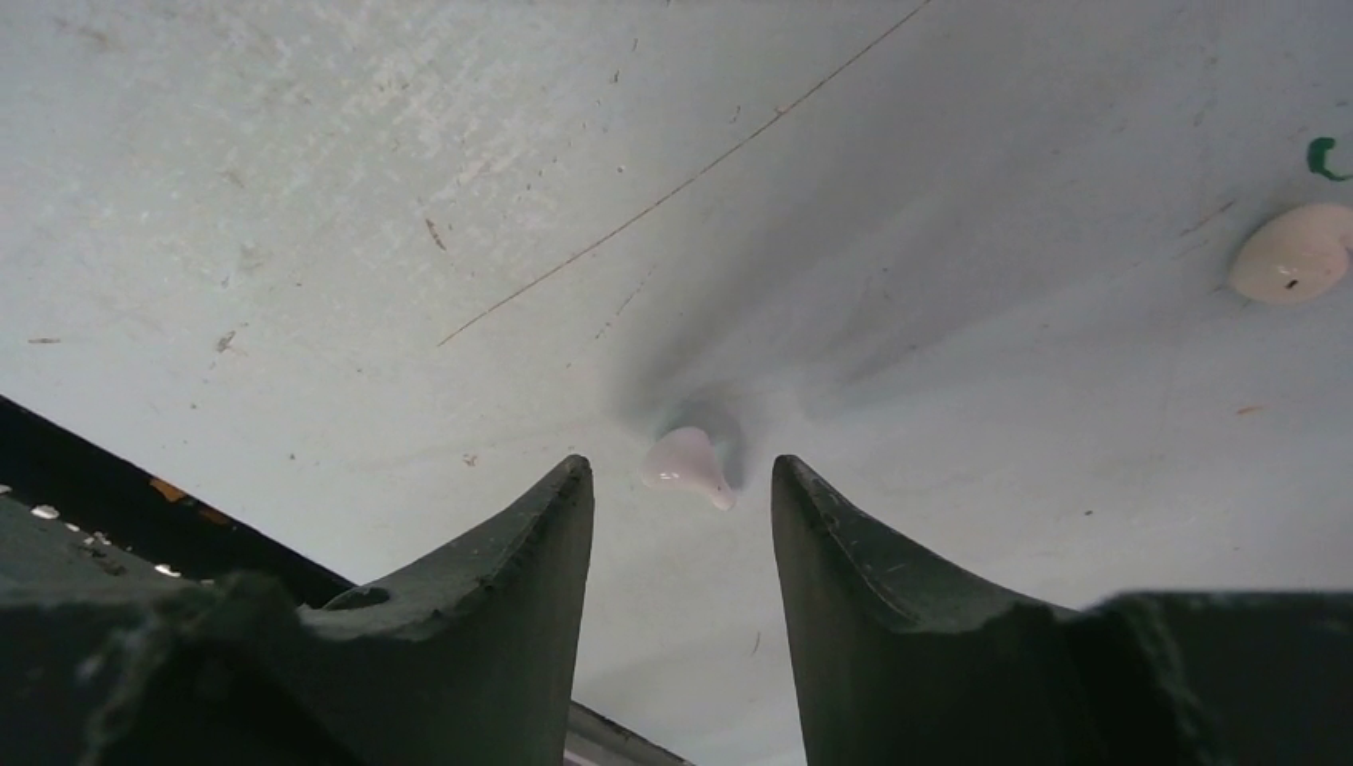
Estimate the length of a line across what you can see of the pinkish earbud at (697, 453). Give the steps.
Real size ≈ 1.4 cm
Endpoints: (686, 490), (705, 431)
Apparent size = √((705 - 686)² + (490 - 431)²) = 62 px
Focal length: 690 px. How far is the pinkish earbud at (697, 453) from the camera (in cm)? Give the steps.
Depth = focal length × real size / apparent size = 690 × 1.4 / 62 = 15.6 cm
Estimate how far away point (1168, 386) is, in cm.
15.4
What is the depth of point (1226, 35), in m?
0.106
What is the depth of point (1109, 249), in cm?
13.1
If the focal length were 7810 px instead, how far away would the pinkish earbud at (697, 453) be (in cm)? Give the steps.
Depth = focal length × real size / apparent size = 7810 × 1.4 / 62 = 176.4 cm
